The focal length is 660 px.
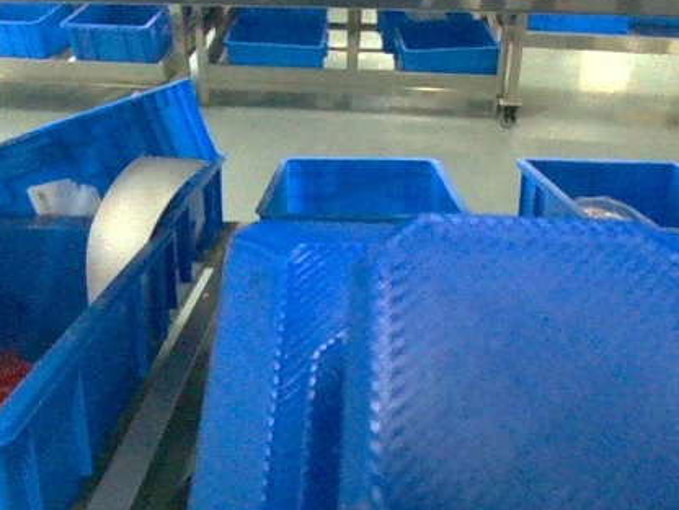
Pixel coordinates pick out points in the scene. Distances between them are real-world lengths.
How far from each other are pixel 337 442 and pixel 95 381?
62.7 centimetres

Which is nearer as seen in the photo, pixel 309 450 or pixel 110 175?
pixel 309 450

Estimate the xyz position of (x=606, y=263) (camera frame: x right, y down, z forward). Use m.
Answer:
(0.030, 0.001, 0.074)

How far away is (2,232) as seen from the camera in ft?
2.962

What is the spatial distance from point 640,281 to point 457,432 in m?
0.028

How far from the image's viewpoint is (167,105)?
1.102 m

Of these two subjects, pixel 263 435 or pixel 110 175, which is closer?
pixel 263 435

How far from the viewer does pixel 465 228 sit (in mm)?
75

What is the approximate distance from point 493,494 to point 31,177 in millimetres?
999

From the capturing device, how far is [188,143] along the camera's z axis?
3.821 feet

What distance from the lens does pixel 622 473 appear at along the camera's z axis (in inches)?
2.42

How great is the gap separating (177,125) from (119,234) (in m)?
0.324

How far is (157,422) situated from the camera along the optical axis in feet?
2.351

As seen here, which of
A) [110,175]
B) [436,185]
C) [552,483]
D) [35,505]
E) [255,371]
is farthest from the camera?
[436,185]

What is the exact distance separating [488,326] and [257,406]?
0.096ft

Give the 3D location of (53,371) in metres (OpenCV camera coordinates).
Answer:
(-0.228, 0.094, 0.533)

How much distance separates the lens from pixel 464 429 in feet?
0.207

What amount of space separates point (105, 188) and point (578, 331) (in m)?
0.954

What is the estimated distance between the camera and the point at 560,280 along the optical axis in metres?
0.072

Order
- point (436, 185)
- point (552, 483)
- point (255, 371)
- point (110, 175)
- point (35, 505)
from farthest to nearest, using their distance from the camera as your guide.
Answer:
point (436, 185)
point (110, 175)
point (35, 505)
point (255, 371)
point (552, 483)

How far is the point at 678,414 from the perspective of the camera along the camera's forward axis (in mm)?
65

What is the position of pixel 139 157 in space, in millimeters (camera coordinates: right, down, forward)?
(-277, -135, 938)

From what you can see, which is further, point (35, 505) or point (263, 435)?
point (35, 505)
